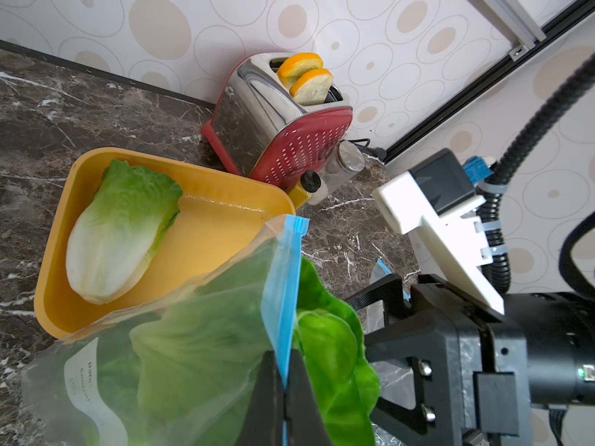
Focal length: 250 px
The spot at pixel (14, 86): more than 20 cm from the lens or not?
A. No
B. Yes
B
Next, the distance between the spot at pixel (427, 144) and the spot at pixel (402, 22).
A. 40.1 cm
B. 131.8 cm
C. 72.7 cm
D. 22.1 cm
A
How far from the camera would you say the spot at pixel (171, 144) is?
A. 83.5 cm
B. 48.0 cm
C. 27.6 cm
B
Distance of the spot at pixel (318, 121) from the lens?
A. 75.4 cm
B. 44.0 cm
B
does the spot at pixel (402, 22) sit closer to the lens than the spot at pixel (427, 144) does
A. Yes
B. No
A
